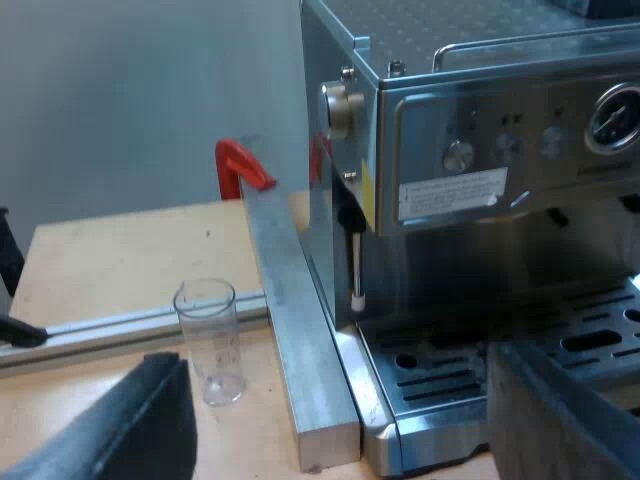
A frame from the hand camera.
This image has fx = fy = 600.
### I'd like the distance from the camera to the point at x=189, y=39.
The camera is 38.2 in from the point at x=189, y=39.

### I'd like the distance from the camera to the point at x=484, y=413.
The camera is 19.0 in from the point at x=484, y=413.

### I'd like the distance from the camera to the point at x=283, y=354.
The camera is 21.5 in from the point at x=283, y=354.

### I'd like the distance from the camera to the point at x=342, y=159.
The camera is 17.4 in from the point at x=342, y=159.

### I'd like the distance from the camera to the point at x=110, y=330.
The camera is 24.2 in from the point at x=110, y=330.

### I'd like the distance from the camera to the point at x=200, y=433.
The camera is 21.3 in from the point at x=200, y=433.

